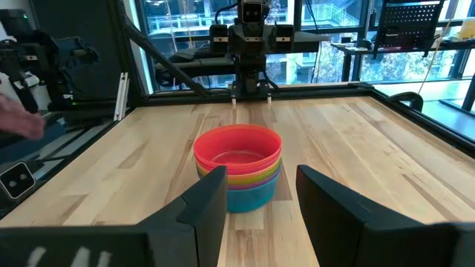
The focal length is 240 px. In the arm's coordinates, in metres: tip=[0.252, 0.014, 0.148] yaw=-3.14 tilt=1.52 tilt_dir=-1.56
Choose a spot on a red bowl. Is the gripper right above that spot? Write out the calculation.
Red bowl: at (241, 147)
Going straight down, the gripper lands: below the image
Offset right in the image ≈ -0.017 m
Offset up in the image ≈ 0.246 m
Image right, in the arm's axes = (cos(yaw), sin(yaw)) = (cos(-3.14), sin(-3.14)) = (-1.000, -0.002)
Image up, in the arm's axes = (-sin(yaw), cos(yaw)) = (0.002, -1.000)
Move = offset right × image right + offset up × image up = -0.017 × (-1.000, -0.002) + 0.246 × (0.002, -1.000) = (0.017, -0.246) m
Goal = tip + move = (0.252, 0.014) + (0.017, -0.246) = (0.269, -0.232) m
Distance to move = √(0.017² + (-0.246)²) = 0.247 m
Lined up (within 0.02 m)? 0.247 ≥ 0.02, so no
